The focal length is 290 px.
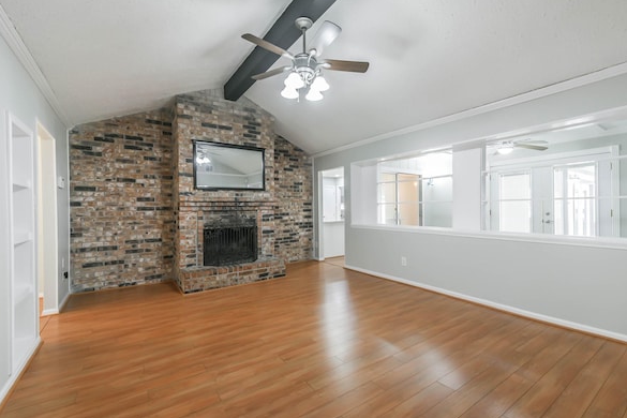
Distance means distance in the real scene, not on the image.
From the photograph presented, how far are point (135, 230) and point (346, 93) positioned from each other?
3.86 meters

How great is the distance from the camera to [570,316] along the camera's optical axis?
8.96 ft

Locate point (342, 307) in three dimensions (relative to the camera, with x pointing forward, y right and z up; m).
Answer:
(3.45, 0.36, -1.17)

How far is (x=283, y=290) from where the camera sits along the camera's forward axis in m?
4.17

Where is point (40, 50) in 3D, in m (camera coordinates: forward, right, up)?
(2.36, -2.14, 1.25)

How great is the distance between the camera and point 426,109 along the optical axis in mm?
3655

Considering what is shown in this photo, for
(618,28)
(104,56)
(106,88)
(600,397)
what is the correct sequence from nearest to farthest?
(600,397)
(618,28)
(104,56)
(106,88)

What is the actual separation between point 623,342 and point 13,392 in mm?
4684

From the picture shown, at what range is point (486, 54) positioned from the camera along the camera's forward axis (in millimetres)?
2618

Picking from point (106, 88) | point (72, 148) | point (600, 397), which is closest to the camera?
point (600, 397)

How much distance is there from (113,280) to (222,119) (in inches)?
118

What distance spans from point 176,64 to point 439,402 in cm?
401

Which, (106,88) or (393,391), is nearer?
(393,391)

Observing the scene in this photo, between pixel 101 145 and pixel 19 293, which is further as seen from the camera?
pixel 101 145

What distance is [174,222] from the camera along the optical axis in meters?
4.83

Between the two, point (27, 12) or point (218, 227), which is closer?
point (27, 12)

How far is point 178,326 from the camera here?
3039 mm

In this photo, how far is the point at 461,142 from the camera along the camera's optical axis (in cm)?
355

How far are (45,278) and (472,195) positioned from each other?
5213 mm

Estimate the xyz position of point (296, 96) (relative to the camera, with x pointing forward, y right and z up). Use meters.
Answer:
(2.73, -0.15, 1.06)

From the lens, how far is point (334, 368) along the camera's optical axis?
2155mm

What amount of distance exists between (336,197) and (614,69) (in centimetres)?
526

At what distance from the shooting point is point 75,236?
170 inches
